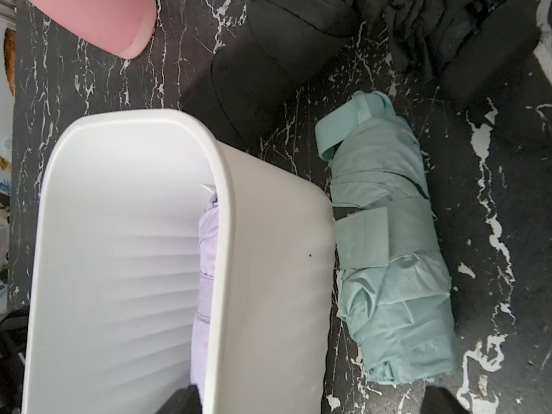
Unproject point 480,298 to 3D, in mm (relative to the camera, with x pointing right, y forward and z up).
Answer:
(128, 197, -53)

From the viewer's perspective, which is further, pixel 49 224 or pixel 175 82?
pixel 175 82

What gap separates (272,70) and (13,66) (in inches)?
26.86

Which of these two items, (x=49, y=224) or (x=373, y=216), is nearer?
(x=373, y=216)

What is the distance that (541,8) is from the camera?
186 millimetres

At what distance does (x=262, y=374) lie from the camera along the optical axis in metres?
0.17

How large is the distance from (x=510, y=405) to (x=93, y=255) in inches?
11.07

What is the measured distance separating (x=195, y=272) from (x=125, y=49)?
26.4 centimetres

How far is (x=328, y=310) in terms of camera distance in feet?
0.80

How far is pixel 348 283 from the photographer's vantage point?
0.637ft

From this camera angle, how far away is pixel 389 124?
20.5 cm

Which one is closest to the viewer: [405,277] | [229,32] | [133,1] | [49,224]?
[405,277]

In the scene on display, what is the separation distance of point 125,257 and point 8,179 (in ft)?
1.90

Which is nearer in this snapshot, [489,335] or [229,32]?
[489,335]

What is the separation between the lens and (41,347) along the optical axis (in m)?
0.23

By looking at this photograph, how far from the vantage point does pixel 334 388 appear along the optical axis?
254mm

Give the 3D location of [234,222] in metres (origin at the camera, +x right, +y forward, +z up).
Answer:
(-0.016, 0.141, -0.006)

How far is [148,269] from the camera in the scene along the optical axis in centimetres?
27.9

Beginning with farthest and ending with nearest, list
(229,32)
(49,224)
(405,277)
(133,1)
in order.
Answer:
1. (133,1)
2. (229,32)
3. (49,224)
4. (405,277)

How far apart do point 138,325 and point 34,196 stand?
0.41 m

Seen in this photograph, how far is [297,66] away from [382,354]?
0.615 feet

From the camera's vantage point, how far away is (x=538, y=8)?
0.613 feet

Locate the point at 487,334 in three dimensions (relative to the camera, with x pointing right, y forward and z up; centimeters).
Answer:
(13.0, 19.4, -7.3)
